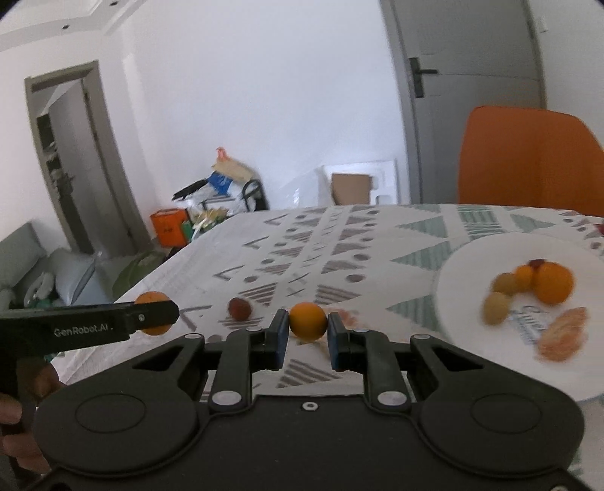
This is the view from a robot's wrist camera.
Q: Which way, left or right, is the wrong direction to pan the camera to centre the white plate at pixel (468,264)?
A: Left
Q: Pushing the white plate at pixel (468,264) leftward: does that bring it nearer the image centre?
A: Yes
